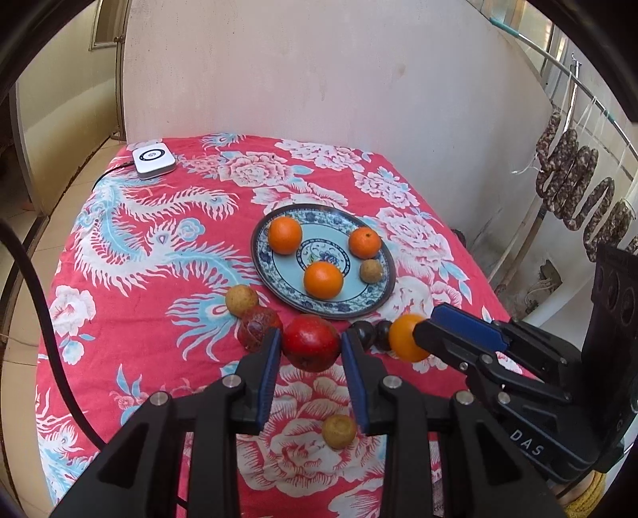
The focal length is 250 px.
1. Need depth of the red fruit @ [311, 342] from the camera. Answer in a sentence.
Its depth is about 11.2 centimetres.
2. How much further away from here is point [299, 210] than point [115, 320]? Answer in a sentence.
The gap is 12.2 centimetres.
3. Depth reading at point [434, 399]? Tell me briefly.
Close to 7.0 centimetres.
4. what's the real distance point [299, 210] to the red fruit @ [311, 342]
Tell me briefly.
19.5 centimetres
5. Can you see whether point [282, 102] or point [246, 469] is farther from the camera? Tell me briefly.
Point [282, 102], by depth.
